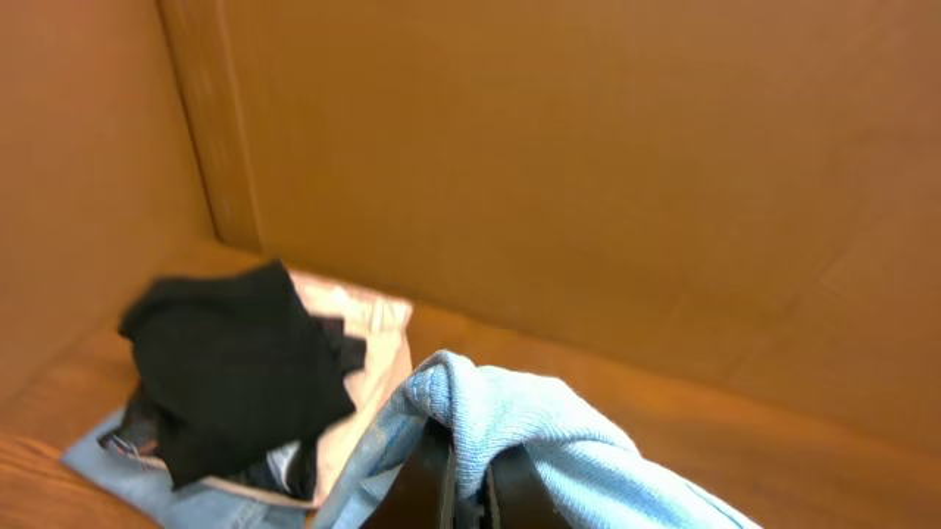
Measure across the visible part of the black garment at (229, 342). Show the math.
Actual size ~ 20.4 cm
Endpoints: (211, 279), (263, 454)
Size in pixels = sqrt((263 - 211)**2 + (454 - 279)**2) = 183 px
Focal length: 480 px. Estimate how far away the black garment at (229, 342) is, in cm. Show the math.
Depth = focal length * actual size / size in pixels = 480 * 20.4 / 183 = 53.5 cm
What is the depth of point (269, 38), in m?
0.579
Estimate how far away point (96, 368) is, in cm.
61.4
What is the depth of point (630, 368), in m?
0.789
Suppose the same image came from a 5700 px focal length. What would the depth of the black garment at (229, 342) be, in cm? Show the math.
Depth = focal length * actual size / size in pixels = 5700 * 20.4 / 183 = 635.4 cm
